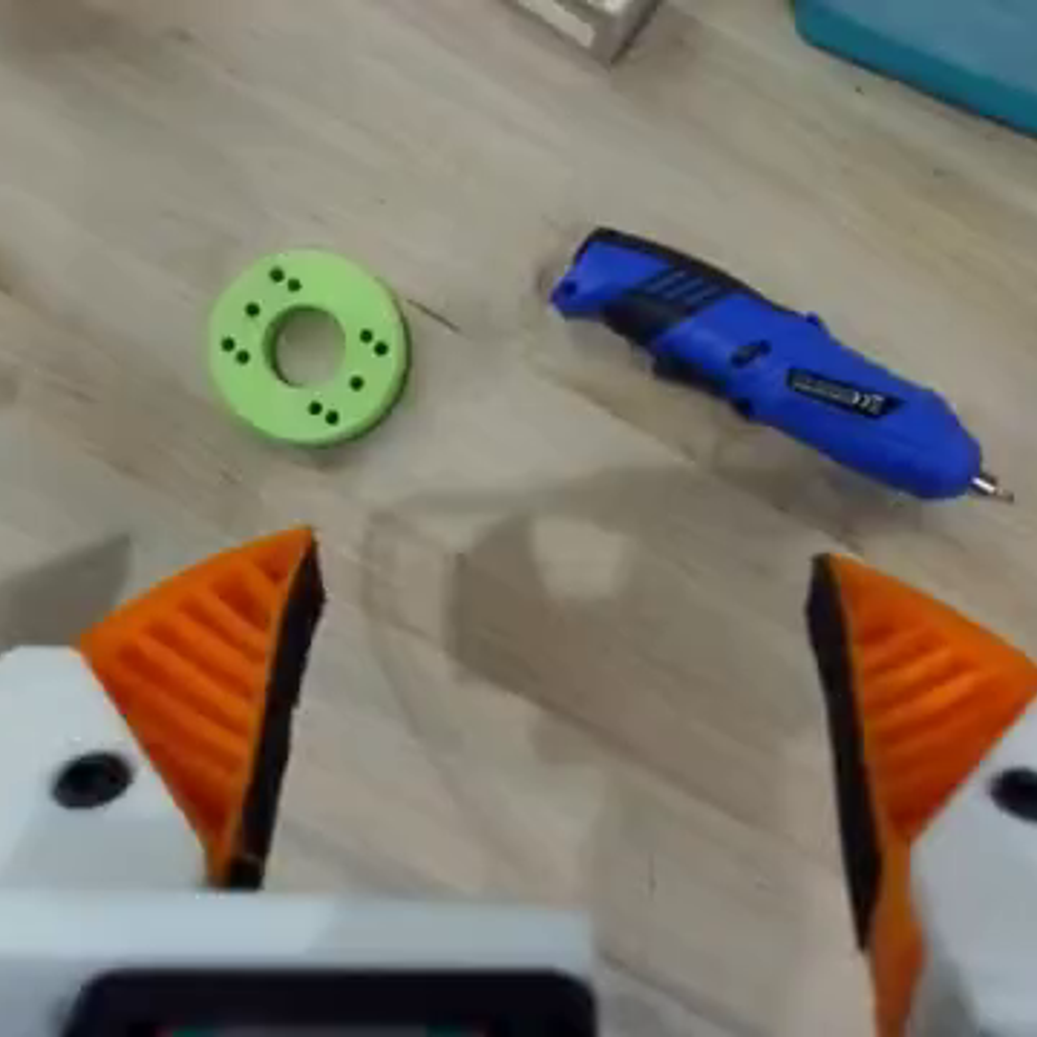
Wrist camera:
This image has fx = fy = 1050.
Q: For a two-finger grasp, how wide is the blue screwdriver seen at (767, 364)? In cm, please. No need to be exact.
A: Probably around 5 centimeters.
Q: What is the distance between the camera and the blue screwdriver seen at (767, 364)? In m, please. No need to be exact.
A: It's roughly 0.46 meters from the lens.
